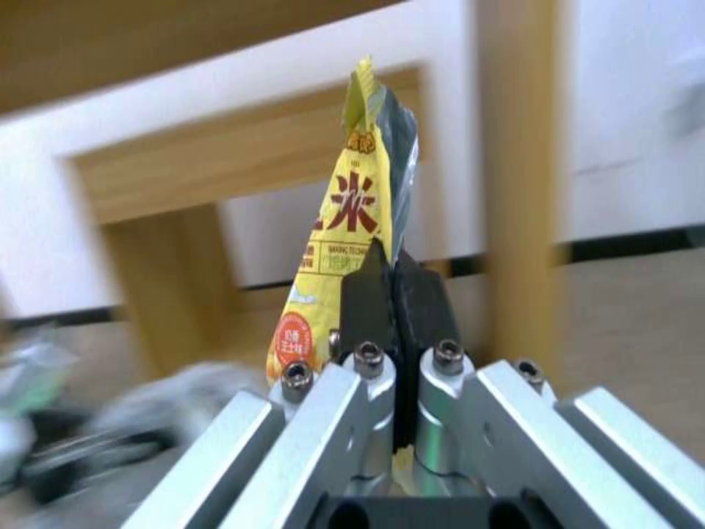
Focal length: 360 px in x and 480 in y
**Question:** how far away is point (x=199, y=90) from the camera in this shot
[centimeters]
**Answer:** 96.0 cm

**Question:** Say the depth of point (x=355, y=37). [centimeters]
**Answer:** 87.2 cm

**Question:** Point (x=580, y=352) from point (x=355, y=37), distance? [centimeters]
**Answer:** 74.0 cm

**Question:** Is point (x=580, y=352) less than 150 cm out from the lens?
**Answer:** Yes

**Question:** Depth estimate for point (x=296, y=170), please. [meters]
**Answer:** 0.520 m

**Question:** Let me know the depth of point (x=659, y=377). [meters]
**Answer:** 0.634 m

